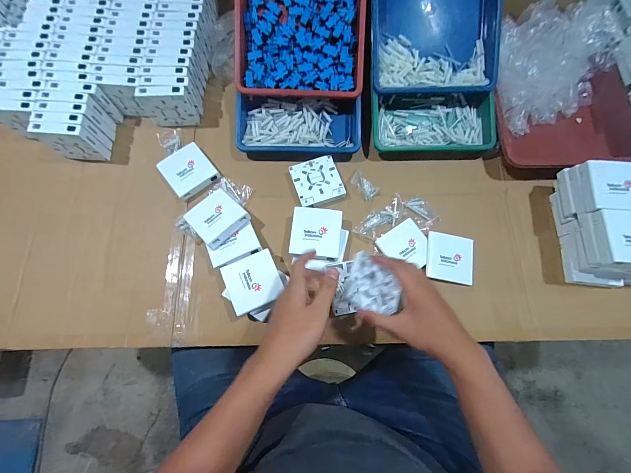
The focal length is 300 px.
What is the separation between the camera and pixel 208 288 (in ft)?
1.696

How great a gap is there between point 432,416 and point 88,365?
4.135 ft

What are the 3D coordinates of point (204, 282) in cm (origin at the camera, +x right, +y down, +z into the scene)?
(-19.5, 8.2, 52.1)

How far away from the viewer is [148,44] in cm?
56.3

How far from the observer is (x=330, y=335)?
1.623 ft

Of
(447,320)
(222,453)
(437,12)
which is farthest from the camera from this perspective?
(437,12)

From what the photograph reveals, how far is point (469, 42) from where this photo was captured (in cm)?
58.5

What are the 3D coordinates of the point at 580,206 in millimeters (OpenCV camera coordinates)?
(447, -51, 499)

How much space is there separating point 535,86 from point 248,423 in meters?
0.780

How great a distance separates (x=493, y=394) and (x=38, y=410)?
1480mm

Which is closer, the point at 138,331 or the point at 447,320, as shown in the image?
the point at 447,320

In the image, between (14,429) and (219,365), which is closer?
(219,365)

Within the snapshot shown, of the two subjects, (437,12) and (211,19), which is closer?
(437,12)

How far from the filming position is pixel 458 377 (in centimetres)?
36.5

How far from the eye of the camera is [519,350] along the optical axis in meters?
1.190

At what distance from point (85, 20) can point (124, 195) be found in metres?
0.352

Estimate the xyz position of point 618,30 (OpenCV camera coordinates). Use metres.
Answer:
(0.606, -0.413, 0.592)

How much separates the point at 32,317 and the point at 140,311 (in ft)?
0.566

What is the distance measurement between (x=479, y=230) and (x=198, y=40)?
67.0cm

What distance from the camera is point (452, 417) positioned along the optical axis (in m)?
0.433

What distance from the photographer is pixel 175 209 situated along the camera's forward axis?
560mm

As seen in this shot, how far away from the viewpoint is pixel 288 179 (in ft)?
1.898

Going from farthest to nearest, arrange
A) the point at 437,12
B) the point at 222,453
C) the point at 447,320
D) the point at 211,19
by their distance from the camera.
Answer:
1. the point at 211,19
2. the point at 437,12
3. the point at 447,320
4. the point at 222,453
